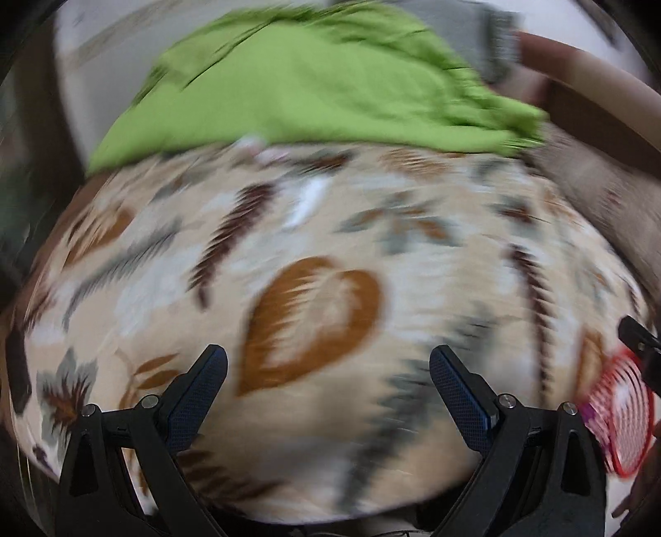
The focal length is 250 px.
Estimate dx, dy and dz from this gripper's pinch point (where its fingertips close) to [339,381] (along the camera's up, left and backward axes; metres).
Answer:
(-0.045, -0.008, -0.049)

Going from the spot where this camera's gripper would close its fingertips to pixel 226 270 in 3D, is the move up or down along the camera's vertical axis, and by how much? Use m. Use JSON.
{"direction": "up", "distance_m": 0.039}

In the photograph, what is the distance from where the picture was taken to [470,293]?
234mm

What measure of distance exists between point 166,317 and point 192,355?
54mm

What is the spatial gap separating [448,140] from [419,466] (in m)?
0.61

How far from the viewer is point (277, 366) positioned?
0.608ft

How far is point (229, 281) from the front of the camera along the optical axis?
24.1 centimetres

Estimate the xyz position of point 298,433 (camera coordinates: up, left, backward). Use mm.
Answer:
(-113, 22, -155)

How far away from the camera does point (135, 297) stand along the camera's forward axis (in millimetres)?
219

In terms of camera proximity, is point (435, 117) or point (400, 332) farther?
point (435, 117)

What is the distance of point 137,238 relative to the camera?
28.4cm

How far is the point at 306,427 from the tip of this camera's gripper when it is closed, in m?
0.08

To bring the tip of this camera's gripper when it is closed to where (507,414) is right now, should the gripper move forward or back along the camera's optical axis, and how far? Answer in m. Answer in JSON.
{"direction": "back", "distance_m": 0.074}

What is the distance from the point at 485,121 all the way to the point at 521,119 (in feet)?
0.38

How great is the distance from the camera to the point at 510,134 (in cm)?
49.4

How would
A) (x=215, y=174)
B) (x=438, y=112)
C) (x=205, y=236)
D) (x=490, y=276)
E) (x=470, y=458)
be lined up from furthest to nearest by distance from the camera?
1. (x=438, y=112)
2. (x=215, y=174)
3. (x=205, y=236)
4. (x=490, y=276)
5. (x=470, y=458)

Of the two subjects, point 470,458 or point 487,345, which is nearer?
point 470,458

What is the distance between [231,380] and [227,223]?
0.655 ft

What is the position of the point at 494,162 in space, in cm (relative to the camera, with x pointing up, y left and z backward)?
(28.5, -41.6, -49.4)

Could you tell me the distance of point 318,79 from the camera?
1.526 ft

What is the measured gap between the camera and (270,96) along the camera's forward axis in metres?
0.44

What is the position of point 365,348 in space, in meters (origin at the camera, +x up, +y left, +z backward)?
(-0.059, -0.029, -0.197)

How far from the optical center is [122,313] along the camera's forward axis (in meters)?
0.20

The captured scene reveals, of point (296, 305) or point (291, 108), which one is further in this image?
point (291, 108)

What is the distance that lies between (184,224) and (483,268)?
376 millimetres

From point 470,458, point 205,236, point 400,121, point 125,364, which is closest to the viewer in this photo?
point 470,458

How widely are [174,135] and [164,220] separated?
0.28 m
